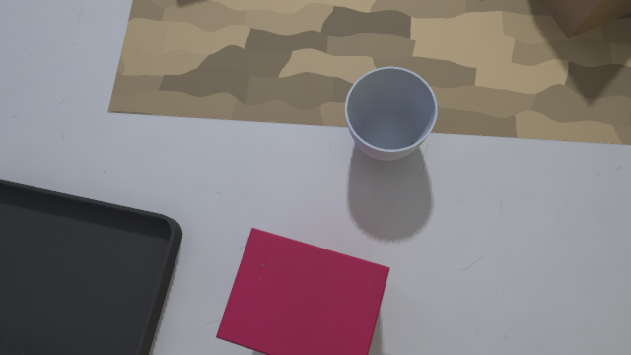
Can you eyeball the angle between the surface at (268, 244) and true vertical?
90 deg
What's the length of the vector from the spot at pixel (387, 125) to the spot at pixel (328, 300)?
0.13 m
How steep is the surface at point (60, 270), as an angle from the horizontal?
0 deg
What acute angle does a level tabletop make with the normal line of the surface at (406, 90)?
10 deg
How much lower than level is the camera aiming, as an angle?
75 deg
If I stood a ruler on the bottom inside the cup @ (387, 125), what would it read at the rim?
0.04 m
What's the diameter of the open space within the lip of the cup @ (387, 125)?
0.05 m
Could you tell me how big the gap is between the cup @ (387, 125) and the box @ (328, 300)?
0.06 m
